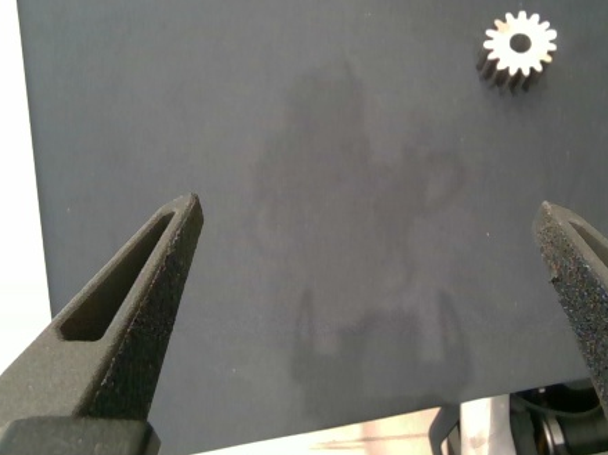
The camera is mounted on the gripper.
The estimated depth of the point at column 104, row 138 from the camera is 38.6 cm.
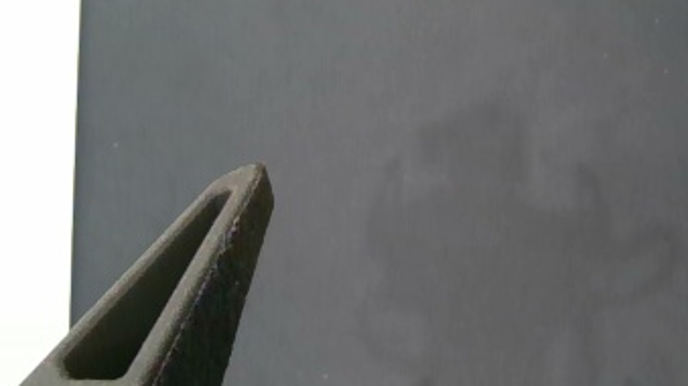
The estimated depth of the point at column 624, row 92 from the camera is 34.9 cm.
